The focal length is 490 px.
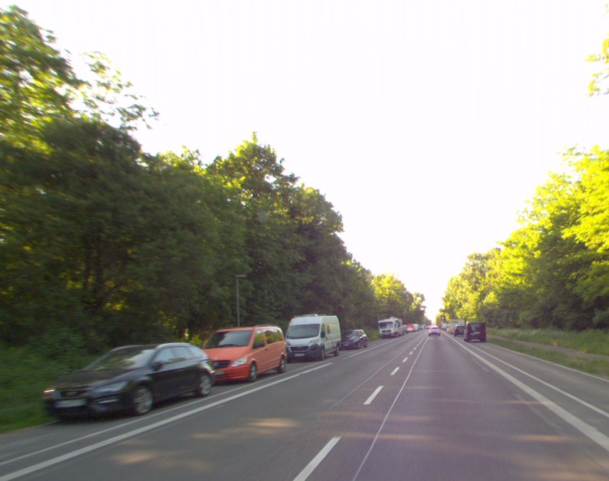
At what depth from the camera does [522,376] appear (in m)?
12.8

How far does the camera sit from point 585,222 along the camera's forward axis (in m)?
24.6

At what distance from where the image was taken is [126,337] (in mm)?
25699

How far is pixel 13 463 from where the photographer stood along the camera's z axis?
23.4ft

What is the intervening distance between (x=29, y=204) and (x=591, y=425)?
19.7 metres

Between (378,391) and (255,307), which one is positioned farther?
(255,307)

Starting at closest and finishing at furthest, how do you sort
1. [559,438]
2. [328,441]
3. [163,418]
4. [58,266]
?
[559,438] < [328,441] < [163,418] < [58,266]

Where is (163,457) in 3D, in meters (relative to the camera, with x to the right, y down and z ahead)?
(-1.73, 2.73, 6.51)

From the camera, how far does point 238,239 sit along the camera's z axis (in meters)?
35.5

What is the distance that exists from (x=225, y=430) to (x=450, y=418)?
11.7ft

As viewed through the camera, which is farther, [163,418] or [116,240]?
[116,240]

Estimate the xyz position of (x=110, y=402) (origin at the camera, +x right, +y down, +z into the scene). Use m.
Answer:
(-3.59, 3.13, 10.29)

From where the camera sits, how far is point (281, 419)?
27.5ft

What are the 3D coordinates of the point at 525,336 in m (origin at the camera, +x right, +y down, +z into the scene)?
(20.55, 8.50, 41.74)

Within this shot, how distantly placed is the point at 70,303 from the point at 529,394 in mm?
16709

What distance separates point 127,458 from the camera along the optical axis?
672 cm

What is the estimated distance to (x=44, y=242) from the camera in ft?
64.3

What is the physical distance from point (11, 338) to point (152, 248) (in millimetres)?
7279

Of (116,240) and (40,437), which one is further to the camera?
(116,240)

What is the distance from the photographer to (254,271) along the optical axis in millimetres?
41953

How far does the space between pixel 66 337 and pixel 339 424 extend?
50.1 ft

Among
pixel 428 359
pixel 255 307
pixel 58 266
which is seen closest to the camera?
pixel 428 359

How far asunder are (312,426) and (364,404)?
2110 millimetres
